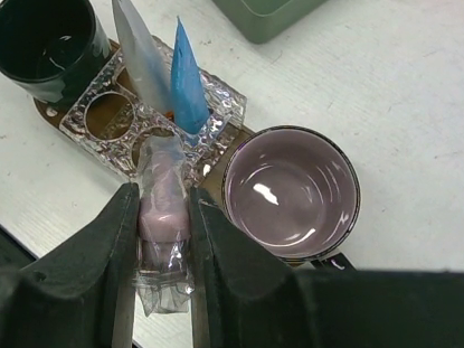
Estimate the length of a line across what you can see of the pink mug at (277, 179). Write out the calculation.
Real size ≈ 8.7 cm
Endpoints: (237, 150), (349, 231)
Size in the image = √((349 − 237)² + (231 − 150)²) = 138 px
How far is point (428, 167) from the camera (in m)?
0.390
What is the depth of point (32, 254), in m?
0.411
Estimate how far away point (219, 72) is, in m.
0.436
